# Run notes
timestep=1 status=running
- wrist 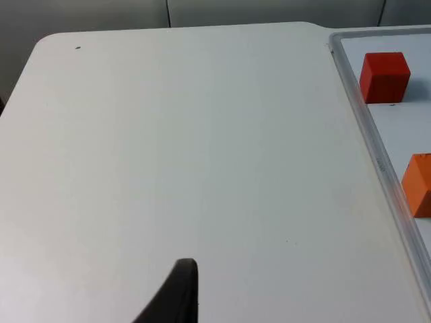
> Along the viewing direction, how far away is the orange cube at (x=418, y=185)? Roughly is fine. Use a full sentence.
The distance from the camera to the orange cube at (x=418, y=185) is 43 cm.
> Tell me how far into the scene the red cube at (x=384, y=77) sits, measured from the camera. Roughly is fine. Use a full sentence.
In this image, the depth of the red cube at (x=384, y=77) is roughly 55 cm.
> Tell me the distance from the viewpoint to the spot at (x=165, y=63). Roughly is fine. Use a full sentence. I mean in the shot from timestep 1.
In camera coordinates, the spot at (x=165, y=63) has a depth of 67 cm.
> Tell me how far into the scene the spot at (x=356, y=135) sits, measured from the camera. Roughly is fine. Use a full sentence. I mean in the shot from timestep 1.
The spot at (x=356, y=135) sits 55 cm from the camera.
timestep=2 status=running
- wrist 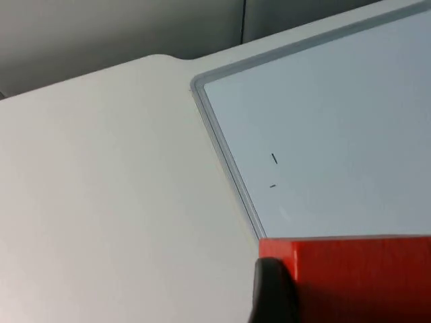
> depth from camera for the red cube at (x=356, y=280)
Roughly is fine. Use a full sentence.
The range from the camera to the red cube at (x=356, y=280) is 11 cm.
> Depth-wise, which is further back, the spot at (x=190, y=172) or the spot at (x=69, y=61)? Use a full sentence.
Comparing how far the spot at (x=190, y=172) and the spot at (x=69, y=61) are from the camera, the farther is the spot at (x=69, y=61).
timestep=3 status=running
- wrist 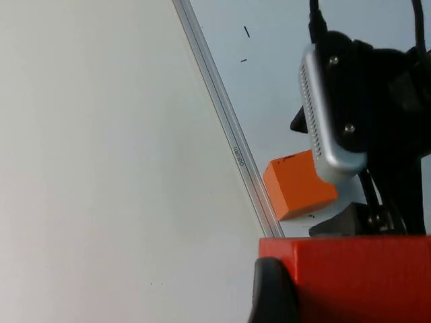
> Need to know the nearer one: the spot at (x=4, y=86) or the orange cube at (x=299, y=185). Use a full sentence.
Between the spot at (x=4, y=86) and the orange cube at (x=299, y=185), the one that comes first in depth is the orange cube at (x=299, y=185).
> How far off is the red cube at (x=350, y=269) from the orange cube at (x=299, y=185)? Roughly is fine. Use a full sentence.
As the crow flies, the orange cube at (x=299, y=185) to the red cube at (x=350, y=269) is 27 cm.
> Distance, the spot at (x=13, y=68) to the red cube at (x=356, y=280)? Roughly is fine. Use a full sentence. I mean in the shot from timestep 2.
The Euclidean distance from the spot at (x=13, y=68) to the red cube at (x=356, y=280) measures 62 cm.
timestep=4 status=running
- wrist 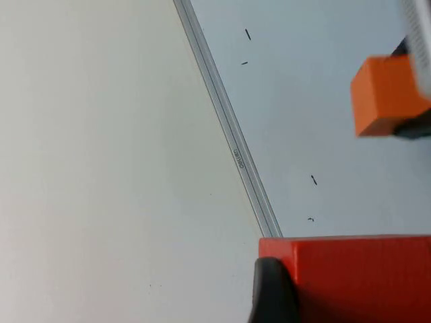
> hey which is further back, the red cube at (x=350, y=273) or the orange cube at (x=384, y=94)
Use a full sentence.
Measured from the camera, the farther of the red cube at (x=350, y=273) and the orange cube at (x=384, y=94) is the orange cube.
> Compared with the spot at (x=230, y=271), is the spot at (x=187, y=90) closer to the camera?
no
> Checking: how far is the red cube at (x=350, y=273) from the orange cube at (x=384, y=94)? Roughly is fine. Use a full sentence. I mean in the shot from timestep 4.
distance from the red cube at (x=350, y=273) to the orange cube at (x=384, y=94) is roughly 22 cm
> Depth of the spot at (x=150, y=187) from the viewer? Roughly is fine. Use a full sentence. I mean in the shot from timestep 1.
The distance from the camera to the spot at (x=150, y=187) is 50 cm.
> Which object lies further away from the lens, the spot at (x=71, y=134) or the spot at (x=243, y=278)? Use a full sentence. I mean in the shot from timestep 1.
Of the spot at (x=71, y=134) and the spot at (x=243, y=278), the one with the larger depth is the spot at (x=71, y=134).
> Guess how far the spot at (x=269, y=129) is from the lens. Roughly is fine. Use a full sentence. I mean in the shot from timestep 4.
From the lens, the spot at (x=269, y=129) is about 46 cm away.
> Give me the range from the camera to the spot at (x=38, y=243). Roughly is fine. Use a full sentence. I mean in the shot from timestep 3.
Looking through the camera, the spot at (x=38, y=243) is about 40 cm away.
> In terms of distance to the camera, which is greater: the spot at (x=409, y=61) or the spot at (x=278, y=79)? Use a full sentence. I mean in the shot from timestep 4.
Of the two, the spot at (x=409, y=61) and the spot at (x=278, y=79), the farther is the spot at (x=278, y=79).
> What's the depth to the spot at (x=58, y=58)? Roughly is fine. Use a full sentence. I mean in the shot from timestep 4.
The estimated depth of the spot at (x=58, y=58) from the camera is 47 cm.
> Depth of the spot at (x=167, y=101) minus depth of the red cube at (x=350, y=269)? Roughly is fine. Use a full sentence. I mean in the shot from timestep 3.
The spot at (x=167, y=101) sits deeper in the scene than the red cube at (x=350, y=269), by 35 cm.
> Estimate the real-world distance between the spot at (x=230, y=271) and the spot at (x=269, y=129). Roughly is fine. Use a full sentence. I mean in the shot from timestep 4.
The distance from the spot at (x=230, y=271) to the spot at (x=269, y=129) is 16 cm.
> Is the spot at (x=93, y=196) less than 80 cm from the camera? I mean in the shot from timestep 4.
yes
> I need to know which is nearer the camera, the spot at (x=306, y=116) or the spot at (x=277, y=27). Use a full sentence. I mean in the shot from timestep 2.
Of the spot at (x=306, y=116) and the spot at (x=277, y=27), the one in front from the camera's view is the spot at (x=306, y=116).
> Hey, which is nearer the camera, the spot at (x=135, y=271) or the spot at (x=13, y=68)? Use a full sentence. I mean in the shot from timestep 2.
Comparing how far the spot at (x=135, y=271) and the spot at (x=13, y=68) are from the camera, the nearer is the spot at (x=135, y=271).
